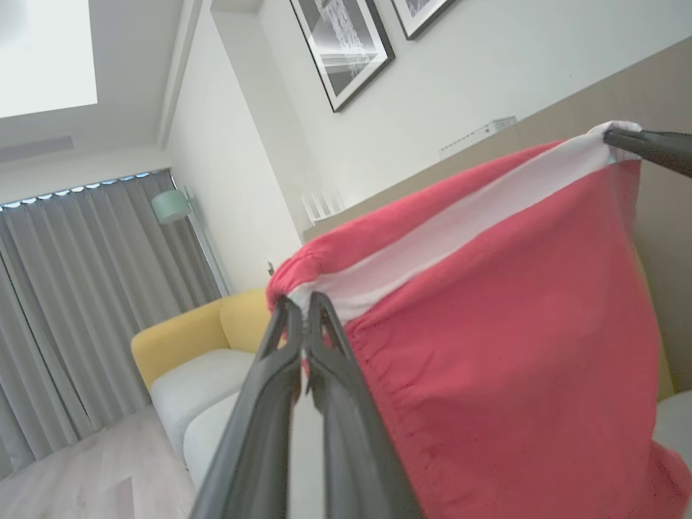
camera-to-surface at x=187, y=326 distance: 2.47 m
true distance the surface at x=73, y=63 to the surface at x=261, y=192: 1.45 m
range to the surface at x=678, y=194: 0.74 m
